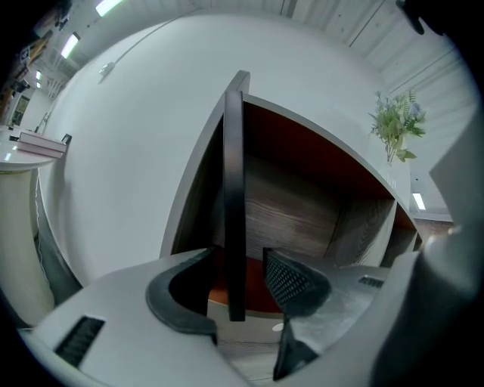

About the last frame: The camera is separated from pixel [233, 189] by 7.7 centimeters.
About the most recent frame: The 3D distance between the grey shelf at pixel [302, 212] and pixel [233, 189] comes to 21.4 centimeters.
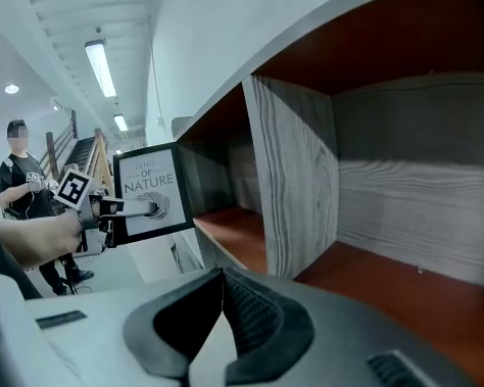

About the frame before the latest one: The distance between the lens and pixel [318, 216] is 23.4 centimeters.
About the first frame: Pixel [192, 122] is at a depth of 23.5 centimeters.
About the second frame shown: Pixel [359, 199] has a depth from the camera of 17.7 centimeters.
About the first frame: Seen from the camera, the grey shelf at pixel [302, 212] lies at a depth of 23.3 centimeters.
